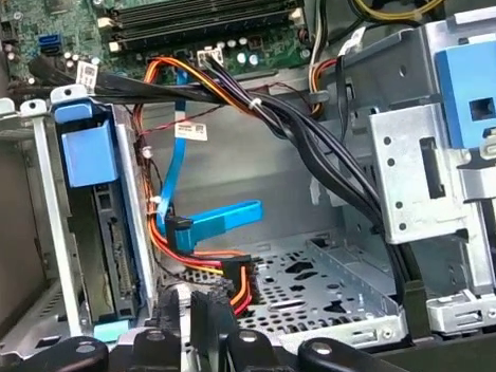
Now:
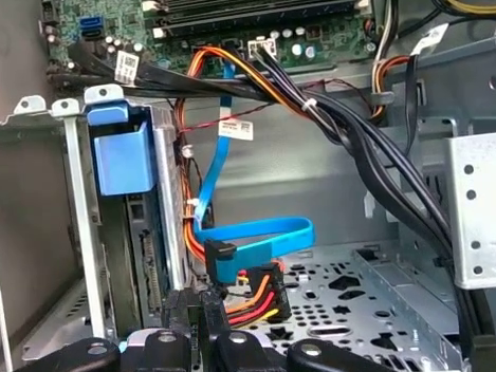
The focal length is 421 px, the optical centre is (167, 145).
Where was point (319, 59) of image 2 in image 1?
[262, 66]
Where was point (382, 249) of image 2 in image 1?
[331, 237]
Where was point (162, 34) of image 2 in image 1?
[117, 47]
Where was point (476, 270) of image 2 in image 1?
[401, 226]
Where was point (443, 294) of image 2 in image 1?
[384, 266]
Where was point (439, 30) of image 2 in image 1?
[358, 32]
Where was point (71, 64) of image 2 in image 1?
[31, 80]
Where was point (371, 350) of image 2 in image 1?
[324, 315]
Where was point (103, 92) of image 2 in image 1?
[68, 92]
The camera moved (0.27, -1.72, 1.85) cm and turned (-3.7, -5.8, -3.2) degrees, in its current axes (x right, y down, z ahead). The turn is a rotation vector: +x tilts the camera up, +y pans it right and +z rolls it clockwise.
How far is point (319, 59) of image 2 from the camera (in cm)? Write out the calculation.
Same point in image 1: (262, 66)
Lens distortion: small
Without the rotation = (262, 66) rotated by (3.7, 5.8, 3.2) degrees = (315, 42)
Shift in y = 42 − 59 = -17 px
Pixels from centre = 42 − 145 = -103 px
Depth = (focal length × move down − pixels from centre × move ahead) / shift = (421 × (-1.72) − (-103) × 1.85) / (-17) = (-724.12 − (-190.55)) / (-17) = -533.57 / (-17) = 31.4 cm
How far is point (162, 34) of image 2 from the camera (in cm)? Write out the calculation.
Same point in image 1: (117, 47)
Lens distortion: small
Without the rotation = (117, 47) rotated by (3.7, 5.8, 3.2) degrees = (166, 17)
Shift in y = 17 − 34 = -17 px
Pixels from centre = 17 − 145 = -128 px
Depth = (focal length × move down − pixels from centre × move ahead) / shift = (421 × (-1.72) − (-128) × 1.85) / (-17) = (-724.12 − (-236.8)) / (-17) = -487.32 / (-17) = 28.7 cm
